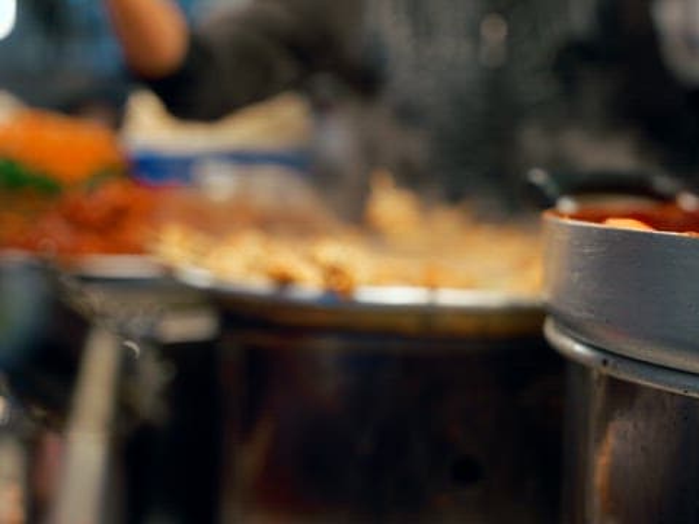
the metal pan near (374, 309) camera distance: 165.6 centimeters.
